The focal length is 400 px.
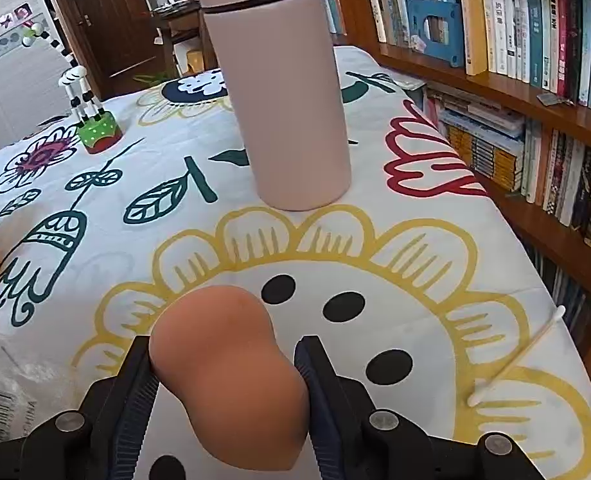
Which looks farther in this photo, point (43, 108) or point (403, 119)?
point (43, 108)

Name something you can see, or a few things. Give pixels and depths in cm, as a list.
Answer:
- peach gourd-shaped makeup sponge (234, 381): 9.4 cm
- cotton swab (558, 314): 15.2 cm
- pink cylindrical bottle (272, 73): 18.4 cm

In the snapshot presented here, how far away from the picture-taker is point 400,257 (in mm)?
200

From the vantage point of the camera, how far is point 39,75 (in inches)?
105.96

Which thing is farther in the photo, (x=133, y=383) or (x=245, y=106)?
(x=245, y=106)

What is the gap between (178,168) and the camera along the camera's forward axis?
31.0 cm

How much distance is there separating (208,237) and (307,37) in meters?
0.130

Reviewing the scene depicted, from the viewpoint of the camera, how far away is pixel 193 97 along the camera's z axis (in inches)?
17.12

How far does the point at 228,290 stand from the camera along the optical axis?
10.9 cm

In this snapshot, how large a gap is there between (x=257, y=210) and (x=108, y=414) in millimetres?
185

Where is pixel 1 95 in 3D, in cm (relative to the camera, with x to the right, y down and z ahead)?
(-250.9, -130.8, 258.9)

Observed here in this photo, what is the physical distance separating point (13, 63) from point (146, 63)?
198.0cm

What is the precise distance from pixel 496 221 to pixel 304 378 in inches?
6.24

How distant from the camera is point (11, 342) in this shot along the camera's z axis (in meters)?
0.197

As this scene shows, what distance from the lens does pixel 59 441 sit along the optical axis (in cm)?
6.1

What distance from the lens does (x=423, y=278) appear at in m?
0.187

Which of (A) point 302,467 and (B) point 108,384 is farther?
(A) point 302,467

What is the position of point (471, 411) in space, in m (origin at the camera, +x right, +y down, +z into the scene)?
(0.071, 0.065, 0.134)
